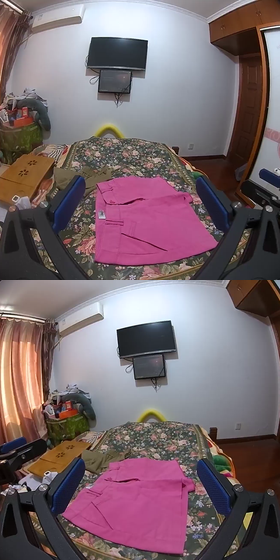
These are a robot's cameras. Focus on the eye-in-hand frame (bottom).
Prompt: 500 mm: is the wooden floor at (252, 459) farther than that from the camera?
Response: Yes

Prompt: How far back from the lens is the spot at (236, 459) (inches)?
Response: 51.1 in

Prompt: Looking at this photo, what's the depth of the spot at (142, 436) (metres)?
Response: 0.955 m

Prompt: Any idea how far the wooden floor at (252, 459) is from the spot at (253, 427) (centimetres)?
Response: 56.1 cm

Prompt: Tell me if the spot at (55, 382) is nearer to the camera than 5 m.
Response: Yes

